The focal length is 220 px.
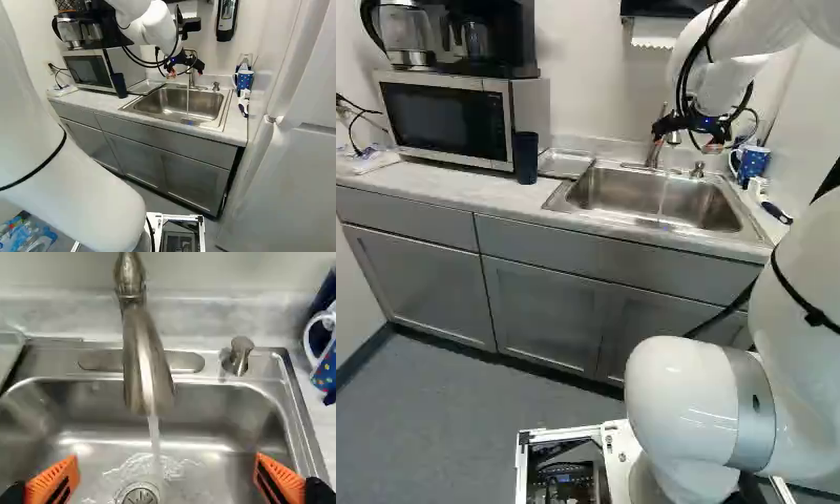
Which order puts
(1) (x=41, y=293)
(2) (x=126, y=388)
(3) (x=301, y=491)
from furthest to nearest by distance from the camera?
(1) (x=41, y=293) > (2) (x=126, y=388) > (3) (x=301, y=491)

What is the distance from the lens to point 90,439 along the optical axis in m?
0.534

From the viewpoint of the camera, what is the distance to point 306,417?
378mm

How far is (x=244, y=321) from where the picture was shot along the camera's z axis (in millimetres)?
465

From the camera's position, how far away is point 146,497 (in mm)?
473

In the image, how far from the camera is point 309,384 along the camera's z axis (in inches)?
16.51

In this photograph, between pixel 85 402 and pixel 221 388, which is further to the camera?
pixel 85 402

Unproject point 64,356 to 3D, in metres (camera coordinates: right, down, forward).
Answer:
(-0.216, -0.042, 0.464)

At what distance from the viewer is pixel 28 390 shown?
435mm

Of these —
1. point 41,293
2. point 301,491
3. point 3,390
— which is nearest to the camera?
point 301,491

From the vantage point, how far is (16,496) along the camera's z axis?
11.4 centimetres

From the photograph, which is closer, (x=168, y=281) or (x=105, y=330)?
(x=168, y=281)

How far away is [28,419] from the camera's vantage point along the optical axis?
1.466 feet

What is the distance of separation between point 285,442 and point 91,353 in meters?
0.397

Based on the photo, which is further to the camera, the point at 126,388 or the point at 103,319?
the point at 103,319

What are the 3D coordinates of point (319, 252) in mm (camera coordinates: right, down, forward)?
(242, -199, 385)

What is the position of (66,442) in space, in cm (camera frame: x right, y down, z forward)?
(-25.5, 16.1, 52.8)

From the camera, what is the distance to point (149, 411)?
20.2 centimetres

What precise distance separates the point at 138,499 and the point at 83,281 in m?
0.466

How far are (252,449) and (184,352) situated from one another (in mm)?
244

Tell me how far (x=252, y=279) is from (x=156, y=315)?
18.7 cm

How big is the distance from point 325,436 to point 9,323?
0.647m

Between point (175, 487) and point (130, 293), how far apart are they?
1.332 ft
